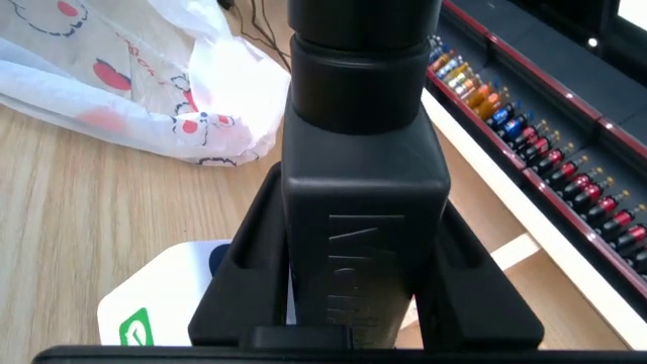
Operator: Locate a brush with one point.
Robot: Not found.
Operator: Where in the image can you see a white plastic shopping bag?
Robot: [152, 91]
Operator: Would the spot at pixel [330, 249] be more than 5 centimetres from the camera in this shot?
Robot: Yes.
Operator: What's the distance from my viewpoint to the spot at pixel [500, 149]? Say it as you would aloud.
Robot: One hundred eighty centimetres.
